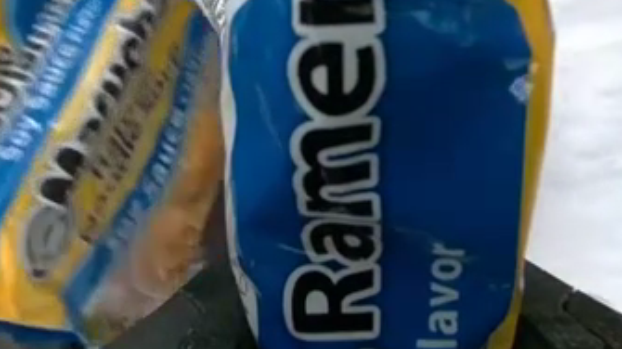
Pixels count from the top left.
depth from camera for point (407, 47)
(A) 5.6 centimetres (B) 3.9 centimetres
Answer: (A)
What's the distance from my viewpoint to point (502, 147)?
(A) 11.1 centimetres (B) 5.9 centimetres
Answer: (B)
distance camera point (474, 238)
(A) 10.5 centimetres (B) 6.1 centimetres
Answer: (B)
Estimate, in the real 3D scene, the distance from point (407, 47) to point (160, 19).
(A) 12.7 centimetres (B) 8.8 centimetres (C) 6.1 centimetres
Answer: (A)
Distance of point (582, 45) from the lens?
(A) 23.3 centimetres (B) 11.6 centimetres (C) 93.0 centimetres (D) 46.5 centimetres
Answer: (A)
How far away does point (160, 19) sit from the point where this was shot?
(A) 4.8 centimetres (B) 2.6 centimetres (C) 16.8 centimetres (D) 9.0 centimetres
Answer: (C)
